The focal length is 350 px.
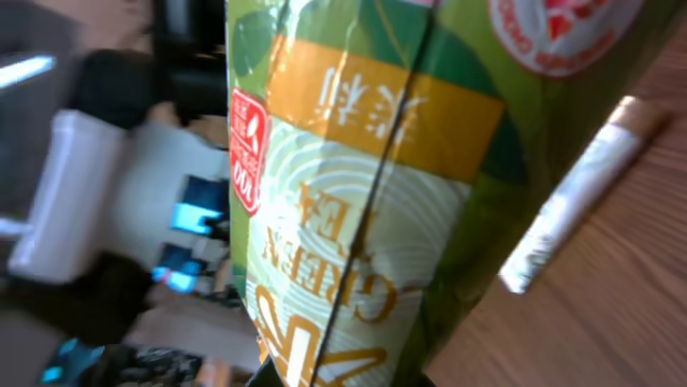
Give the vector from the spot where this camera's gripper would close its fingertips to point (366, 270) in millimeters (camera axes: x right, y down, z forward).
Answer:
(5, -22, -37)

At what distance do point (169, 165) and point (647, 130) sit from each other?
3.087 metres

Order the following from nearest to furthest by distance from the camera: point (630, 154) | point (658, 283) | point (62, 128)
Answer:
1. point (658, 283)
2. point (630, 154)
3. point (62, 128)

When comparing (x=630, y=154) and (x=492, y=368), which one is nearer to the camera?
(x=630, y=154)

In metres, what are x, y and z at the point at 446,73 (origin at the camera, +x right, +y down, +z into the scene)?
(0.014, -0.016, 0.047)

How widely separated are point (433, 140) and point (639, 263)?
0.335 meters

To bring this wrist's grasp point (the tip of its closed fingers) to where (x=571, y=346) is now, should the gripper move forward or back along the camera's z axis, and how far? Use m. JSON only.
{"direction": "forward", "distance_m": 0.213}

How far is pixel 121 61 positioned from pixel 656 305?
482 millimetres

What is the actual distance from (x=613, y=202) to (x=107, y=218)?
507 millimetres

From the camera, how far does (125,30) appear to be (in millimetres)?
679

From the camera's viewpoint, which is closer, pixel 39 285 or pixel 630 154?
pixel 630 154

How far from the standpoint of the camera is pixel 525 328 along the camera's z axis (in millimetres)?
353

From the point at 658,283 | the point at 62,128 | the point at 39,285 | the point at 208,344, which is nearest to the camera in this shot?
the point at 658,283

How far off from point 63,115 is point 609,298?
20.21 inches

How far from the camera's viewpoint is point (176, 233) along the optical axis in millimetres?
2979

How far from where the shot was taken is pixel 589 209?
33.2 centimetres

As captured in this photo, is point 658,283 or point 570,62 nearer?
point 570,62

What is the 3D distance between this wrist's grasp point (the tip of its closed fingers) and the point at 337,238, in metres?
0.047

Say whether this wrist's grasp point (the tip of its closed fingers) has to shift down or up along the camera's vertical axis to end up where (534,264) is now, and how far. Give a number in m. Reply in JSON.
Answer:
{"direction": "down", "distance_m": 0.040}

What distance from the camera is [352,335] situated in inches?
2.43

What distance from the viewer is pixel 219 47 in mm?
325

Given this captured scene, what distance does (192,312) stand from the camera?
0.429m

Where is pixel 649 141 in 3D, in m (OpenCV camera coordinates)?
(0.274, -0.045, 0.305)

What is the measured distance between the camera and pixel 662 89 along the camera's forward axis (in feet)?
1.017

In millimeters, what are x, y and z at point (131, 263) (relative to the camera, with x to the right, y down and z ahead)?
(-253, 87, 418)

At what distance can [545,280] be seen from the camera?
0.350 m
